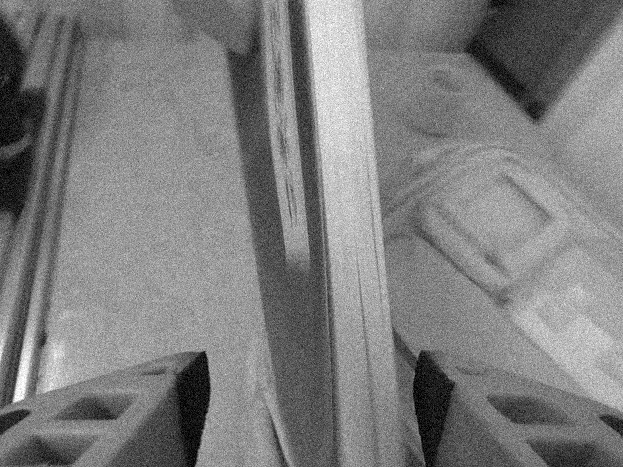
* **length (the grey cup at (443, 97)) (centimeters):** 9.6
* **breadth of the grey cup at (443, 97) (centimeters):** 6.7
